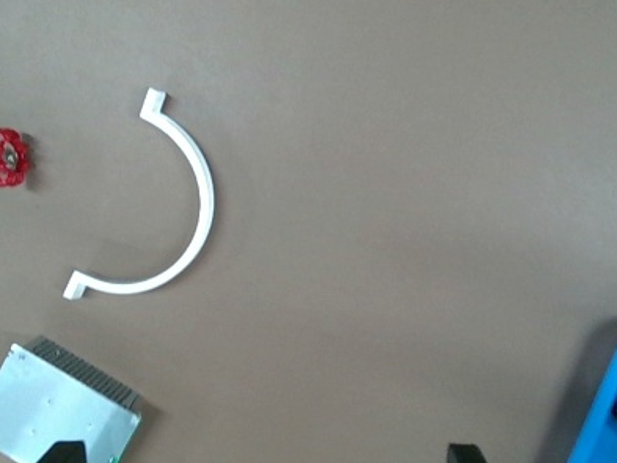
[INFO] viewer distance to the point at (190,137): 0.532 m
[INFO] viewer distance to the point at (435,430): 0.552 m
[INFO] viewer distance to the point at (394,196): 0.530 m
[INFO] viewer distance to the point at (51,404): 0.529 m
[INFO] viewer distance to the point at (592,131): 0.515 m
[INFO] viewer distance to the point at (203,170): 0.515 m
